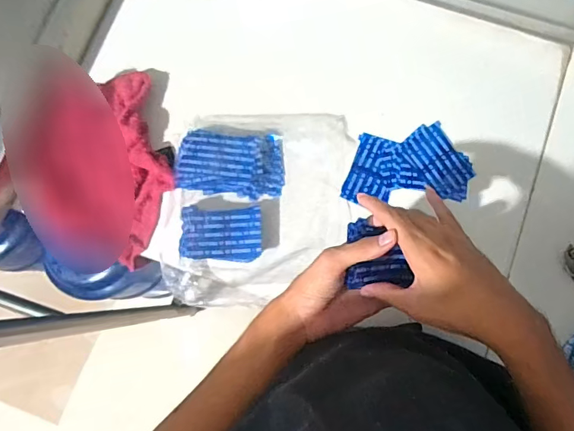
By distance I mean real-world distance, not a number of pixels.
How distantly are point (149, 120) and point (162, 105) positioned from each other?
0.085 feet

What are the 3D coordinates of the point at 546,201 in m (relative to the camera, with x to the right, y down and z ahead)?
(0.304, -0.016, 0.476)

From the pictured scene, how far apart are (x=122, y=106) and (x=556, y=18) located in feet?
1.76

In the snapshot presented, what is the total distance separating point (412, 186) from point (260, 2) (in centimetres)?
32.3

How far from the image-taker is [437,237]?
0.34 m

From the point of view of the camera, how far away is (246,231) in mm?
520

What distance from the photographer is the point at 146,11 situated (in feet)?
1.98

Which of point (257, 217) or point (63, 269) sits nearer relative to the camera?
point (257, 217)

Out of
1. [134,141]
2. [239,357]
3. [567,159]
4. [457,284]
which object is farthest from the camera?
[134,141]

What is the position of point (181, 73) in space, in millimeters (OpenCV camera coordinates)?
(-129, -181, 596)

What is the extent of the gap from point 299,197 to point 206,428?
0.872ft

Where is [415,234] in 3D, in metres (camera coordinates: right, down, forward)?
(0.103, 0.015, 0.341)

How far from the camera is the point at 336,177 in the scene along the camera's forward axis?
20.69 inches

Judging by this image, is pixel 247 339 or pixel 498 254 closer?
pixel 247 339

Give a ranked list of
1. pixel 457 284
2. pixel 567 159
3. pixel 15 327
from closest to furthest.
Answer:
pixel 457 284 < pixel 567 159 < pixel 15 327

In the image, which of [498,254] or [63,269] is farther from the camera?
[63,269]

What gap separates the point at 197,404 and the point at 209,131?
12.08 inches

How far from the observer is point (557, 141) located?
0.48 meters

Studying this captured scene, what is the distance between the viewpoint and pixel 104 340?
4.486 feet

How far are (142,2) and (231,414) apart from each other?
0.51 m

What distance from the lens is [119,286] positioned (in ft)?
3.77

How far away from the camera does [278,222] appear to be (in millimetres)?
535

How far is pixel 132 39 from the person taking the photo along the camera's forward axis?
0.60 m
